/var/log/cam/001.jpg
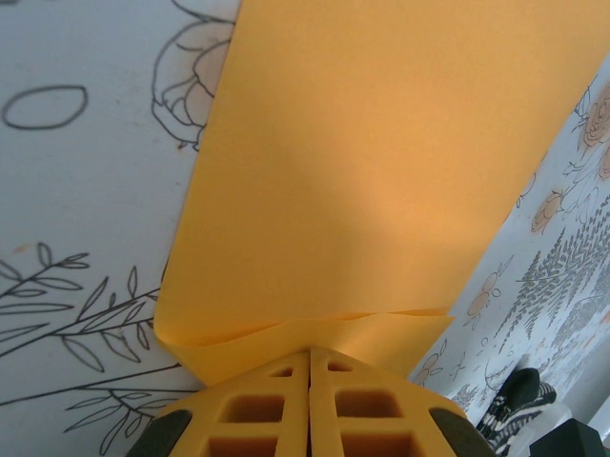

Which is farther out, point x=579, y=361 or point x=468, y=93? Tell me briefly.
I think point x=579, y=361.
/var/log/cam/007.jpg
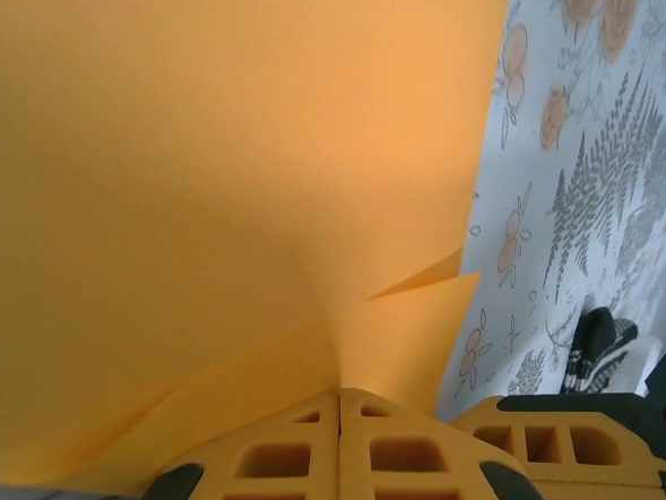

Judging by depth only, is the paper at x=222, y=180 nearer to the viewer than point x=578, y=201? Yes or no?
Yes.
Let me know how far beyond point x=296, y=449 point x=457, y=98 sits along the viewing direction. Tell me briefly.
2.1 cm behind.
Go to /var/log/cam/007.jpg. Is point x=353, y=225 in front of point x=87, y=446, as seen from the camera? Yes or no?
No.
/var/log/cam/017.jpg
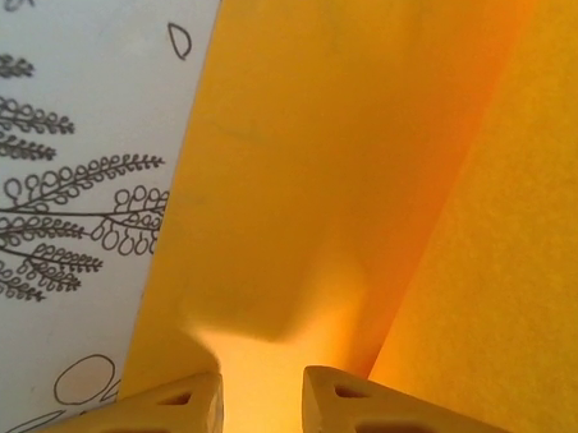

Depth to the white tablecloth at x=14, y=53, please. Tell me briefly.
Estimated at 4.4 cm.
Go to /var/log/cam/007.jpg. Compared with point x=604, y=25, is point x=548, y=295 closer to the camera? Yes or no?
No.
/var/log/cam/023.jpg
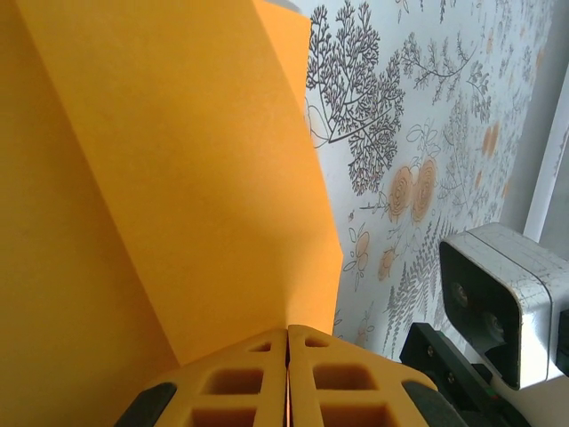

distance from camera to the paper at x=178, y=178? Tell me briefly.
The paper at x=178, y=178 sits about 7.1 cm away.
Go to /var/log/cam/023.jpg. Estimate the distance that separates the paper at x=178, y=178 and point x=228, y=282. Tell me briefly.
~2.9 cm
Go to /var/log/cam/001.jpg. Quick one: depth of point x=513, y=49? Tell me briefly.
Looks like 8.3 cm.
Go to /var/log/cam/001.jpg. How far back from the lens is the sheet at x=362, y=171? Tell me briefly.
Close to 7.3 cm.
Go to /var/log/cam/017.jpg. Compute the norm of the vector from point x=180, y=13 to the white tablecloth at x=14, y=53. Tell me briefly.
I get 1.8 cm.
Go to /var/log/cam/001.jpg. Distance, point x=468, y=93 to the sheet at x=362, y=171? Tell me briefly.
3.2 cm or so.
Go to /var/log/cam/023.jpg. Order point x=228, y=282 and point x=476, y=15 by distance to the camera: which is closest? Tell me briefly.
Point x=228, y=282 is closer.
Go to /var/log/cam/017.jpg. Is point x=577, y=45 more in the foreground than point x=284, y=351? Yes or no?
Yes.
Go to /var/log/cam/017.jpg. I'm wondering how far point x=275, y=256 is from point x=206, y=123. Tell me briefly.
Looks like 3.0 cm.
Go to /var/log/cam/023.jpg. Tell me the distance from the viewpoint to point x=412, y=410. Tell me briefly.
5.5 cm, roughly.
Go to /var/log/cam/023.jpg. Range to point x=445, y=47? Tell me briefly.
I'd estimate 18.8 cm.
